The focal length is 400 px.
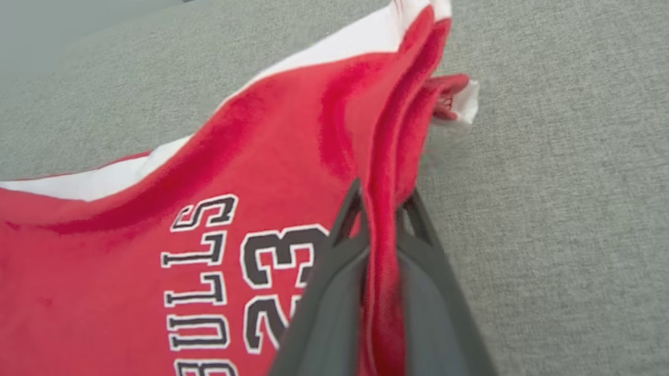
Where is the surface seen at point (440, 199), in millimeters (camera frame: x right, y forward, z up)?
(44, 162, -5)

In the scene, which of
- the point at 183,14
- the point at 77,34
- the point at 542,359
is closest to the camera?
the point at 542,359

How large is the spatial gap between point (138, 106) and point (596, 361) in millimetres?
272

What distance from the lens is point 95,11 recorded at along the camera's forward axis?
0.684 m

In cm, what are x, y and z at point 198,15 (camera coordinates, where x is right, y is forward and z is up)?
(-10.6, 30.8, 13.4)

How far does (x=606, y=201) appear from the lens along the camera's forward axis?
0.139 meters

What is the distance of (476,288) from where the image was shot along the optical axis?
14.3 cm

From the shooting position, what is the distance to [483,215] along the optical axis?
6.01 inches

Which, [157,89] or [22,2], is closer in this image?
[157,89]

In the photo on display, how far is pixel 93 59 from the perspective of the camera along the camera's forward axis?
325 millimetres

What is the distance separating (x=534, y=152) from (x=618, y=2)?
0.316ft

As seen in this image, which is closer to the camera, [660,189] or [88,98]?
[660,189]

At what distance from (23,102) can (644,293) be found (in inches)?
16.27

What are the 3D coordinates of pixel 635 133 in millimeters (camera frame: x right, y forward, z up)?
(119, 146, 21)

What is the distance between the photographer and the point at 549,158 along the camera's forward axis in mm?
153

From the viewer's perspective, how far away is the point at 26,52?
759 millimetres

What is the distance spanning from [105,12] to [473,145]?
0.747 m

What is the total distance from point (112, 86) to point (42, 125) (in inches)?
2.32

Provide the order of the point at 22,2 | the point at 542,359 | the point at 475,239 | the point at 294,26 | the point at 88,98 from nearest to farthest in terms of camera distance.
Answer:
the point at 542,359
the point at 475,239
the point at 294,26
the point at 88,98
the point at 22,2

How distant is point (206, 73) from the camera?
9.99 inches

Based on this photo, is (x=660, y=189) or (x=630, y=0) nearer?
(x=660, y=189)

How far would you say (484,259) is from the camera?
5.75 inches

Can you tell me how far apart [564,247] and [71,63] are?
38.0 cm
